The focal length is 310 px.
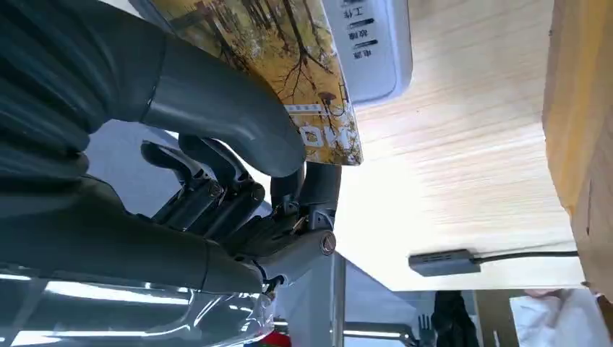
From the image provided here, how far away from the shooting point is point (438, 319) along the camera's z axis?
1.794 meters

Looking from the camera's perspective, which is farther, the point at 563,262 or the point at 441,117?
the point at 563,262

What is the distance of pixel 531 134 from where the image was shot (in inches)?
6.88

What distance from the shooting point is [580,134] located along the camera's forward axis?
0.346 feet

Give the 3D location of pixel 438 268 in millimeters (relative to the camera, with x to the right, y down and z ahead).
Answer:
(157, 111, 373)

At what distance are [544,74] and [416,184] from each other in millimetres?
112

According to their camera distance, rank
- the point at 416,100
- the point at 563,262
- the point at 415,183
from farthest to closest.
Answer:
the point at 563,262, the point at 415,183, the point at 416,100

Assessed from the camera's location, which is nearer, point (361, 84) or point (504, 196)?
point (361, 84)

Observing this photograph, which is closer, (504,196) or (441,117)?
(441,117)

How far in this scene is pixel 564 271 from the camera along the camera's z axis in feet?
1.262

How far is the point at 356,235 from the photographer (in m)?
0.341

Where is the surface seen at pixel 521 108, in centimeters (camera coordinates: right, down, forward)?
(10.9, -3.5, 15.8)

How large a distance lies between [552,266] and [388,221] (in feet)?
0.775

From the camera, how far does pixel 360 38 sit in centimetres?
10.1

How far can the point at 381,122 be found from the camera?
178 mm

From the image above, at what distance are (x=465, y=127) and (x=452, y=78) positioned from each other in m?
0.040

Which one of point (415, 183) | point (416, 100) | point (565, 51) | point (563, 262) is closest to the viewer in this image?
point (565, 51)

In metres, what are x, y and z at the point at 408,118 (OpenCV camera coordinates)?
(0.056, -0.032, 0.172)

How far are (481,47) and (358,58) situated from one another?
6.2 cm

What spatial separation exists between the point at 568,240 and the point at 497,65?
26.2 cm

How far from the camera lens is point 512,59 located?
13.4cm

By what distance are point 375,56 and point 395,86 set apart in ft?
0.054

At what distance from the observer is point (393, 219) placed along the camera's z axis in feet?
0.976
